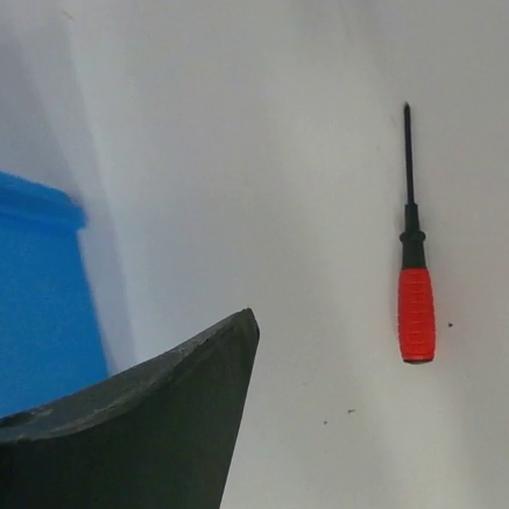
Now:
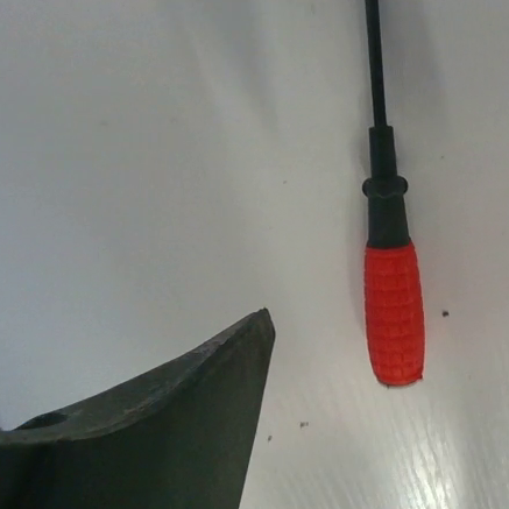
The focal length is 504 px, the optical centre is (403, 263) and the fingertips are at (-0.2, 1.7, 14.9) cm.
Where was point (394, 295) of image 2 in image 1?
[413, 296]
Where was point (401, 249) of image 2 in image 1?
[419, 269]
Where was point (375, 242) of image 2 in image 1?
[405, 266]
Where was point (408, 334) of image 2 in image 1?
[423, 323]
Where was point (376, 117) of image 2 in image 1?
[409, 198]
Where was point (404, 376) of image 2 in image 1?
[421, 353]
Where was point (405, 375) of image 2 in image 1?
[422, 352]
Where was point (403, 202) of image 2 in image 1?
[422, 245]
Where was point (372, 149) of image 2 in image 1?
[405, 216]
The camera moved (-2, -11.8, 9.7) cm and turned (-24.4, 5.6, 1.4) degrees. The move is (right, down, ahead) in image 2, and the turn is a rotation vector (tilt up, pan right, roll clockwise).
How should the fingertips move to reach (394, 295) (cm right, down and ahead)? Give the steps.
Match in image 1: (413, 296)
Lens distortion: small
With the camera's turn undone = (413, 296) rotated by (24.4, -5.6, -1.4) degrees = (360, 73)
Parallax in y = 73 − 295 = -222 px
Pixels from centre = 73 − 263 = -190 px
Depth = (focal length × move down − pixels from centre × move ahead) / parallax = (504 × (-11.8) − (-190) × 9.7) / (-222) = (-5947.2 − (-1843)) / (-222) = -4104.2 / (-222) = 18.5 cm
Right of the camera = (x − centre x) × depth / focal length = (394 − 403) × 18.5 / 504 = -0.3 cm
Down from the camera = (y − centre y) × depth / focal length = (295 − 263) × 18.5 / 504 = 1.2 cm
From the fingertips = (right, down, depth) − fingertips = (-0.3, 1.2, 18.5) − (-0.2, 1.7, 14.9) = (-0.1, -0.5, 3.6) cm
Between the fingers? no
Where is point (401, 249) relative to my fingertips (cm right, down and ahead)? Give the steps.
Match in image 1: (419, 269)
Lens distortion: small
With the camera's turn undone = (419, 269) rotated by (24.4, -5.6, -1.4) degrees = (365, 41)
Parallax in y = 41 − 249 = -208 px
Pixels from centre = 41 − 263 = -222 px
Depth = (focal length × move down − pixels from centre × move ahead) / parallax = (504 × (-11.8) − (-222) × 9.7) / (-208) = (-5947.2 − (-2153.4)) / (-208) = -3793.8 / (-208) = 18.2 cm
Right of the camera = (x − centre x) × depth / focal length = (401 − 403) × 18.2 / 504 = -0.1 cm
Down from the camera = (y − centre y) × depth / focal length = (249 − 263) × 18.2 / 504 = -0.5 cm
From the fingertips = (right, down, depth) − fingertips = (-0.1, -0.5, 18.2) − (-0.2, 1.7, 14.9) = (0.1, -2.2, 3.3) cm
Between the fingers? no
